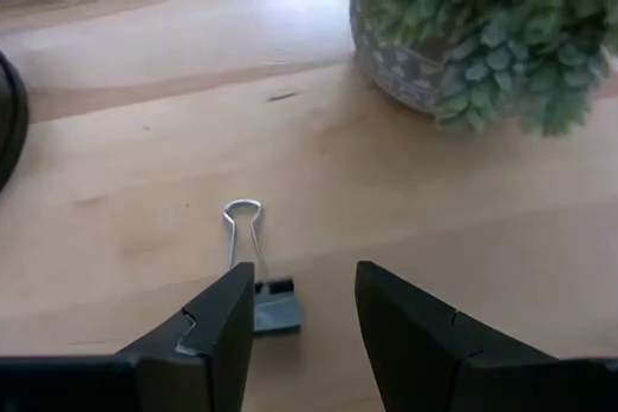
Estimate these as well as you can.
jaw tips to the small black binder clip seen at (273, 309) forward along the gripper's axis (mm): 21
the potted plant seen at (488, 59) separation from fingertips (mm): 75
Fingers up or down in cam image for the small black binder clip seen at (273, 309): down
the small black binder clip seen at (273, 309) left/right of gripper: left
